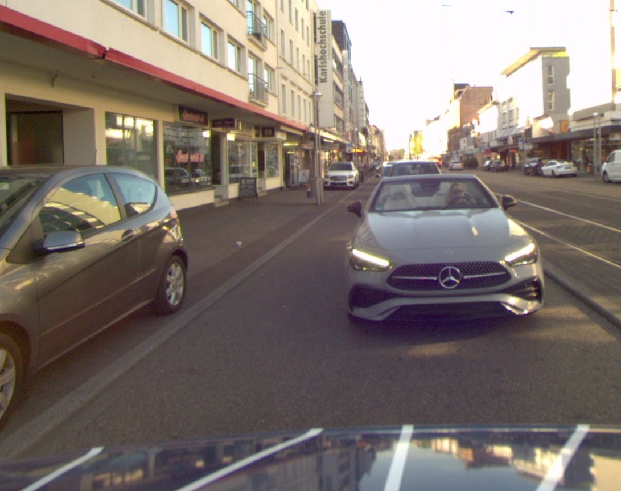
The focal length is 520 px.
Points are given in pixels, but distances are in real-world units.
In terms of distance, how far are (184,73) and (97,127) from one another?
5.21 meters

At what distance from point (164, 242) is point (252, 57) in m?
20.7

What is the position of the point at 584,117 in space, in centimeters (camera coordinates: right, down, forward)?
(2395, -1093, 4065)

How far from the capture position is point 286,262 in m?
9.45

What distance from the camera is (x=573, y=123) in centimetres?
4362

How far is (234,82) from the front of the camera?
21.4 m

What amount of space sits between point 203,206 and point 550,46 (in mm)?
52821

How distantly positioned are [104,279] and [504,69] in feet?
248

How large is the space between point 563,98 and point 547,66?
385 centimetres

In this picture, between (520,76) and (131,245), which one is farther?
(520,76)

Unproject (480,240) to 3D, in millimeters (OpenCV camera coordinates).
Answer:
(1646, -41, 4783)

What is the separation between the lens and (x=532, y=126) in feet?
192

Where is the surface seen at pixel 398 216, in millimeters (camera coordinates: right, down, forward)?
(1218, -394, 6906)

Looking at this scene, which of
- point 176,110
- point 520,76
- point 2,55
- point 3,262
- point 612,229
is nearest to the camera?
point 3,262

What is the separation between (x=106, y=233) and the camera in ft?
16.2

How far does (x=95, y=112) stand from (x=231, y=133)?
8867 millimetres

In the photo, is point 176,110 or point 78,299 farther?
point 176,110

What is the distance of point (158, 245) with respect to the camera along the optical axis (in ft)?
18.8

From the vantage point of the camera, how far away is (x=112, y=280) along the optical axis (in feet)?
15.8

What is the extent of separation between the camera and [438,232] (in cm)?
507

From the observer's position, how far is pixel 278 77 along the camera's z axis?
2910 cm

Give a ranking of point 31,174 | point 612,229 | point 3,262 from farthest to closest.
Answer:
point 31,174
point 612,229
point 3,262

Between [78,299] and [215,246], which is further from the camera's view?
[215,246]
